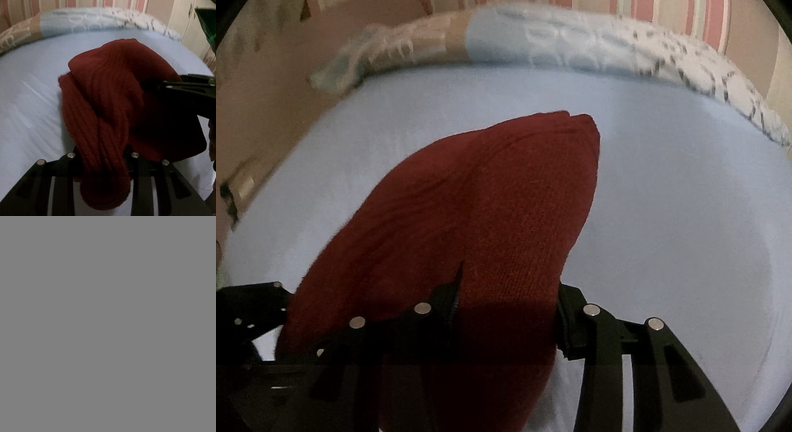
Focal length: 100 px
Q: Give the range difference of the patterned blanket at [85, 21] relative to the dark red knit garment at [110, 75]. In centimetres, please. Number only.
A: 31.5
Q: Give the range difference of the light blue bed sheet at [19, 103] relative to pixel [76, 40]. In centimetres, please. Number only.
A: -21.3
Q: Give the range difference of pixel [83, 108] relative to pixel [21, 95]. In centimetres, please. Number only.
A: -10.4
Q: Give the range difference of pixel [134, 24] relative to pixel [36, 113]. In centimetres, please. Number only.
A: 33.3
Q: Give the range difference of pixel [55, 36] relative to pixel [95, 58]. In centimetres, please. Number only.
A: 31.5
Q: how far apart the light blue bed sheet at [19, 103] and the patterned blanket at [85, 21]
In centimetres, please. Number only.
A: 58.7
